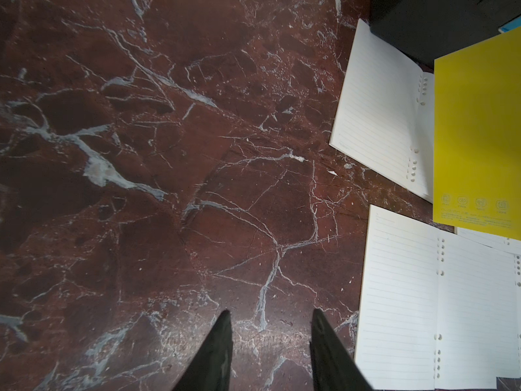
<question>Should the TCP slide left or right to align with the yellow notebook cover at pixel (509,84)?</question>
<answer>right</answer>
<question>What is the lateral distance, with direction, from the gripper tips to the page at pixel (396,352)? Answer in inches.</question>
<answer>6.5 to the right</answer>
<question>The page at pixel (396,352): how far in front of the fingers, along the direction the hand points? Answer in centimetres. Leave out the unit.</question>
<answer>10.6</answer>
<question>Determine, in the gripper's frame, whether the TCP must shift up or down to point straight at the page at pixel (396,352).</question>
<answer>down</answer>
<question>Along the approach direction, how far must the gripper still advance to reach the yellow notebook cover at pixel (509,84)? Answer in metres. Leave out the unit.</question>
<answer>0.211</answer>
